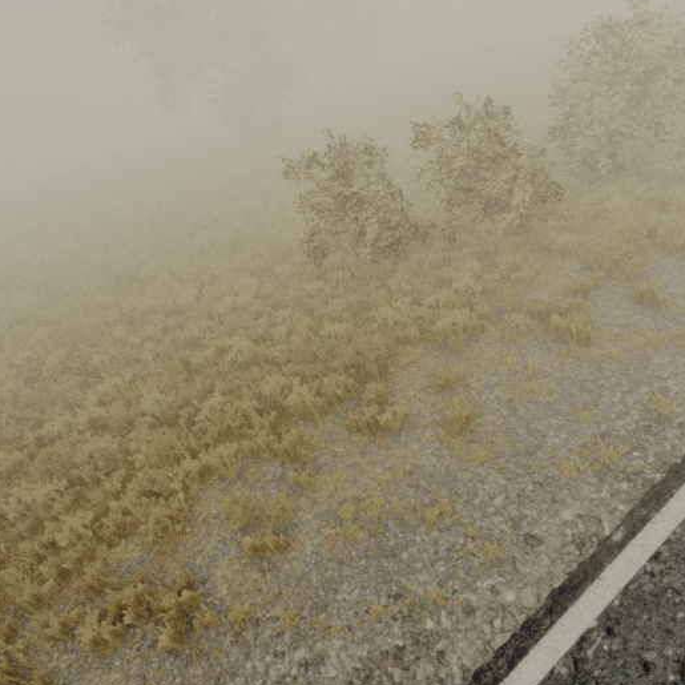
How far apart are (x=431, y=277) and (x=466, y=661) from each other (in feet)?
21.8

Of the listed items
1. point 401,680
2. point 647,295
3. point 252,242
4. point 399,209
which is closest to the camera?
point 401,680

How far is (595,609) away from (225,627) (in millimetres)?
3369

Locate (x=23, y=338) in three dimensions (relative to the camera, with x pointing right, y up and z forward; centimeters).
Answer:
(-809, 10, 1023)

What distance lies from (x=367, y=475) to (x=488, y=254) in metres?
5.96

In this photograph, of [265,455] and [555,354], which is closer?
[265,455]

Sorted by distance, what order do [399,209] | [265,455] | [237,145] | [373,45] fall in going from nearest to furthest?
[265,455] < [399,209] < [237,145] < [373,45]

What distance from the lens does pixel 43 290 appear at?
1310cm

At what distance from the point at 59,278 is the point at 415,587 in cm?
1395

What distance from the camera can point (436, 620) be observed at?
4026mm

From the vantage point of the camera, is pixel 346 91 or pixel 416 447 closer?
pixel 416 447

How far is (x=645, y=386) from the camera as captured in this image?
5661mm

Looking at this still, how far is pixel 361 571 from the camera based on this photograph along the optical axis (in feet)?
14.7

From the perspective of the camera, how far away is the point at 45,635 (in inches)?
174

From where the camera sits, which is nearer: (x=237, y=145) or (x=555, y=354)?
(x=555, y=354)

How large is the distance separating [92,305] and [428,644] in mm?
10638

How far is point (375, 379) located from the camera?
22.5ft

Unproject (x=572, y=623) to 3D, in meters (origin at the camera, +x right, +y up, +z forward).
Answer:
(1.87, -2.30, 3.71)

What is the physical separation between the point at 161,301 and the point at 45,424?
383 cm

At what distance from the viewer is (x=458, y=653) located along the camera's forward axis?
3.78 metres

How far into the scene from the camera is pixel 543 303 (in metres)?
7.08

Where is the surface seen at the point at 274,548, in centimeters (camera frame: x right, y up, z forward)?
(-76, -224, 468)
